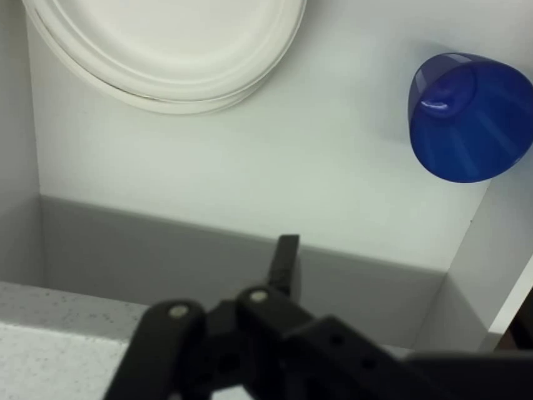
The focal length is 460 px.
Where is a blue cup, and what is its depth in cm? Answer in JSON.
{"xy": [473, 117], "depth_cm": 33.6}
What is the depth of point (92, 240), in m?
0.411
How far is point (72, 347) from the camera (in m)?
0.252
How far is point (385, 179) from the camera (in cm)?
38.1
